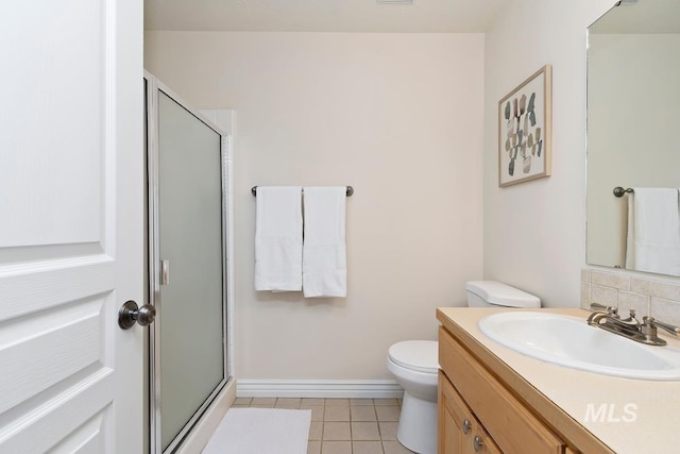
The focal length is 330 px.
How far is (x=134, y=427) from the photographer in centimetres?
82

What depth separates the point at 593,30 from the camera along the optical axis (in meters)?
1.14

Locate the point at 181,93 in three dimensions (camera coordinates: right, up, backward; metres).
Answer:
(-0.99, 0.83, -2.03)

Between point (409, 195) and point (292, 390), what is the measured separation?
1.42 m

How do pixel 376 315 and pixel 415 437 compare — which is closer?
pixel 415 437

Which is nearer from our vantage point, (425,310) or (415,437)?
(415,437)

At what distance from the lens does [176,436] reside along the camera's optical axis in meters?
1.40

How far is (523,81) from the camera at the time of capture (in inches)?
62.7

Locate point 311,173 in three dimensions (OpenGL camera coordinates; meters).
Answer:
(-0.18, 0.33, -2.04)

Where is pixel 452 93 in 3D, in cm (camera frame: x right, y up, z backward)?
(70, 83, -203)

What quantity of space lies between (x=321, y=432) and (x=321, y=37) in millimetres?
2253

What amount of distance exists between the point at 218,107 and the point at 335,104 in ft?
2.39

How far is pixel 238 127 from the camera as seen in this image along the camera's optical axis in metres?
2.04

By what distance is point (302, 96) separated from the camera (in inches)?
80.3

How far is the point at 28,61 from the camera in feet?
1.84

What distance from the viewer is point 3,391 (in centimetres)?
51

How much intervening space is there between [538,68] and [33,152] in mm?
1787

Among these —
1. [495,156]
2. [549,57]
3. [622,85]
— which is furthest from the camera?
[495,156]

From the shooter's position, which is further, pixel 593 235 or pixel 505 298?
pixel 505 298

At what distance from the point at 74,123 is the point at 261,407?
1796 millimetres

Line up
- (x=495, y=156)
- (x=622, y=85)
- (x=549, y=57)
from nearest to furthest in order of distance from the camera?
1. (x=622, y=85)
2. (x=549, y=57)
3. (x=495, y=156)

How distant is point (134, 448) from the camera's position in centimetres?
82

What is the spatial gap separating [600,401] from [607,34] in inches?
45.9
